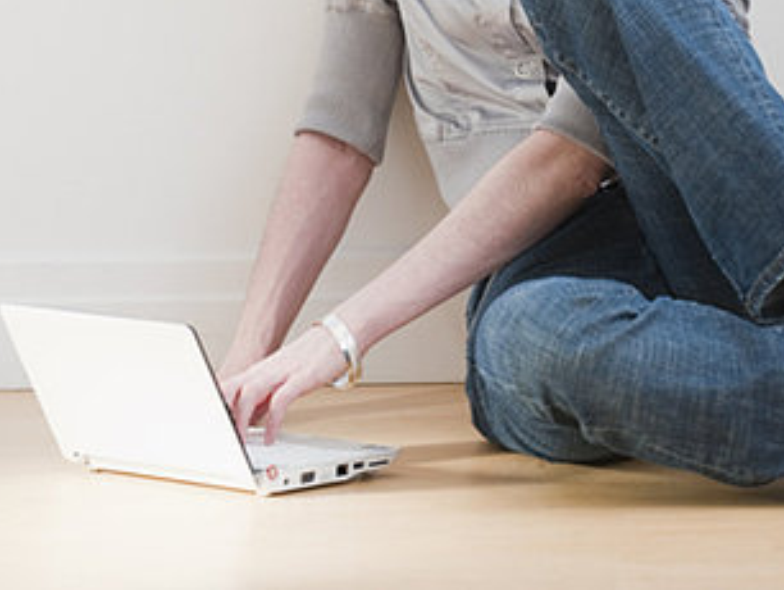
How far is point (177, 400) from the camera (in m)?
3.472
